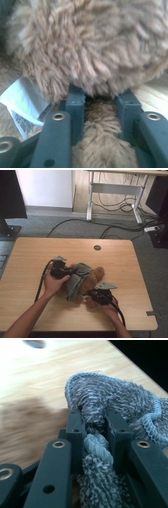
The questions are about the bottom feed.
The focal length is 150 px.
Question: depth of the grey towel seen at <117, 403>
(a) 12.5 cm (b) 22.8 cm (c) 41.6 cm
Answer: (a)

Question: Can you tell if point <118, 495> is more than 10 cm away from the camera?
(a) Yes (b) No
Answer: (b)

Question: Which is nearer in depth, point <108, 420> or point <143, 462>?
(a) point <108, 420> (b) point <143, 462>
Answer: (b)

Question: What's the depth of point <24, 456> in this frame?
(a) 19.5 cm (b) 40.6 cm
Answer: (a)

Question: Camera-to-point <58, 418> range?
(a) 24.8 cm (b) 39.9 cm (c) 64.2 cm
Answer: (a)

